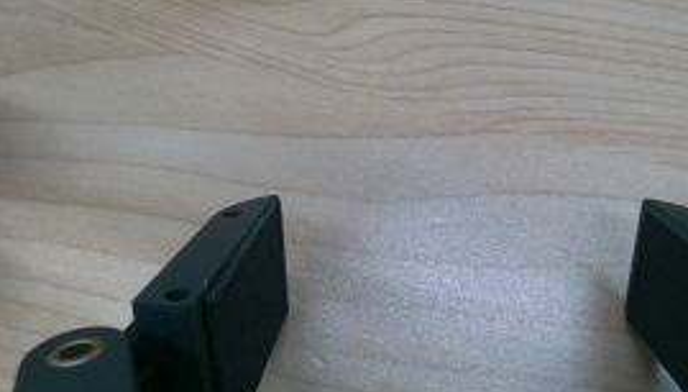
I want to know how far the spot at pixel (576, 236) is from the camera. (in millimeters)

107

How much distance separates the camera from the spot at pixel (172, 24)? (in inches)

6

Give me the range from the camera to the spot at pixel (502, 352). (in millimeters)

97

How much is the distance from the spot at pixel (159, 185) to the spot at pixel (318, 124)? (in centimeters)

4

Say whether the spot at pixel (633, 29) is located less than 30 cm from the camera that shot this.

yes

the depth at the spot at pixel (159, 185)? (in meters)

0.12

